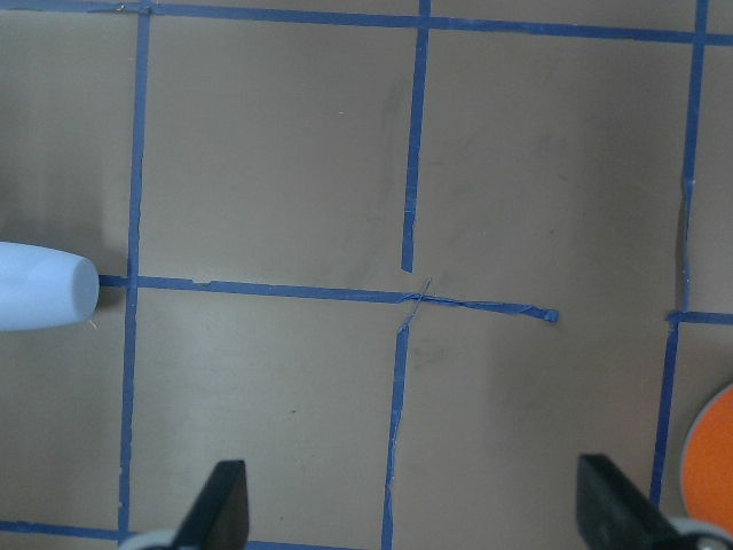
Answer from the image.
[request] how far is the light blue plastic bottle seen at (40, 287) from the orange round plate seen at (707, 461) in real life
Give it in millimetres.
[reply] 574
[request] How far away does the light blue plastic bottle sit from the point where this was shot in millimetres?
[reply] 414
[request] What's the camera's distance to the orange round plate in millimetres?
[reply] 461
